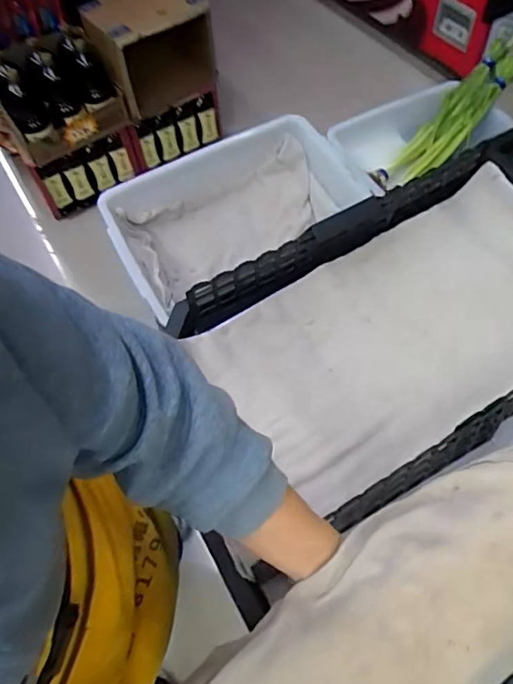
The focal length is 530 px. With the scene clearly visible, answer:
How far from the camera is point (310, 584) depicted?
481 millimetres

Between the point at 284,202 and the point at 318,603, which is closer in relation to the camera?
the point at 318,603

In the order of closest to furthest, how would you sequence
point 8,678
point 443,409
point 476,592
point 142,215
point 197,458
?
point 8,678 < point 197,458 < point 476,592 < point 443,409 < point 142,215

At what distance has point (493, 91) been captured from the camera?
3.995 ft

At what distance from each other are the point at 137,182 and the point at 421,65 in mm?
1996

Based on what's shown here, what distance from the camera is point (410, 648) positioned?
0.437 meters

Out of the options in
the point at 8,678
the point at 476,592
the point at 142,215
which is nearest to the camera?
the point at 8,678

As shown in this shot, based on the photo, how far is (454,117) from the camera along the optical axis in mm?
1231

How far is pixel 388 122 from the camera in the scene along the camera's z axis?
128.3 cm

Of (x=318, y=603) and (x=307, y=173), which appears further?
(x=307, y=173)

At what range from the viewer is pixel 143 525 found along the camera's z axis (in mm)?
730

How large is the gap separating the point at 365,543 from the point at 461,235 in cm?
62.0

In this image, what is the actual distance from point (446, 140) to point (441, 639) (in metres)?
1.109

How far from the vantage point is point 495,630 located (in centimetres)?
45.7

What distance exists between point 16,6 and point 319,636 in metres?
1.909

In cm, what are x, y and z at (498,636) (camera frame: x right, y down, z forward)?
(20.8, 25.2, 45.9)

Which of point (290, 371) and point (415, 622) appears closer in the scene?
point (415, 622)

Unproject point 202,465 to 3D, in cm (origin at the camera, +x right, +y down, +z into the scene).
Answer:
(-4.1, 9.4, 40.7)

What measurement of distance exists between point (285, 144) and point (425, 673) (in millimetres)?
1016

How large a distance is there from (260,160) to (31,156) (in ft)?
3.221

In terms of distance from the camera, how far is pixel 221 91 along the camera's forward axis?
8.061 ft

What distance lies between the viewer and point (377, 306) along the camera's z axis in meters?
0.885

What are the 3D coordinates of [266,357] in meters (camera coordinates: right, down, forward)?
(0.015, 0.025, 0.844)
